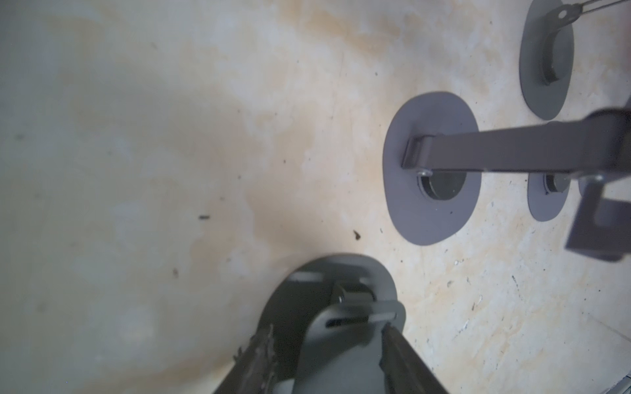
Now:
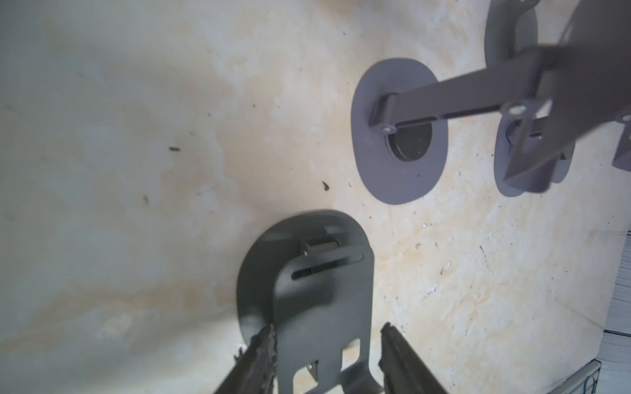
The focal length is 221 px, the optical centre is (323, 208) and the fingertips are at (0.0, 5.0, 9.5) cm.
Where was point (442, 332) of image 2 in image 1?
[473, 369]
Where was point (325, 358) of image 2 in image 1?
out of view
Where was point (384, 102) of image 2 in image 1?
[418, 143]
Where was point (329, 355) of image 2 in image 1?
out of view
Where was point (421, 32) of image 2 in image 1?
[455, 62]
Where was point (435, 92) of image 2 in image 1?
[482, 143]
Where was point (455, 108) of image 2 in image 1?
[509, 165]
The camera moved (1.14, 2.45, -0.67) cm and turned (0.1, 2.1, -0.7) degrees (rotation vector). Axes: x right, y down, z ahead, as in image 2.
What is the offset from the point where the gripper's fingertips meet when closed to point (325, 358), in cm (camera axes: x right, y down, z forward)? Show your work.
In image 1: out of view, so can't triangulate
Depth ~ 11.0 cm
Right of the camera ~ 0.1 cm
Down from the camera ~ 7.0 cm
From the fingertips = (right, down, depth) - fingertips = (0.1, 7.0, 11.0) - (0.0, 5.0, 9.5) = (0.1, 2.0, 1.5) cm
Would closing now pinch that exact spot? no
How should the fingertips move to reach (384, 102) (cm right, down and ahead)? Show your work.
In image 1: (418, 143)
Lens distortion: small
With the camera's turn undone = (418, 143) rotated by (-0.1, -2.1, 0.7) degrees = (409, 145)
Shift in y = 145 - 102 = 43 px
Pixels from centre = 145 - 208 = -63 px
Depth = (focal length * move down - pixels from centre * move ahead) / shift = (221 * 2.45 - (-63) * (-0.67)) / 43 = (541.45 - 42.21) / 43 = 499.24 / 43 = 11.6 cm
Right of the camera ~ 3.2 cm
Down from the camera ~ -5.2 cm
From the fingertips = (right, down, depth) - fingertips = (3.2, -5.2, 11.6) - (0.0, 5.0, 9.5) = (3.2, -10.2, 2.1) cm
Would closing now pinch that exact spot? no
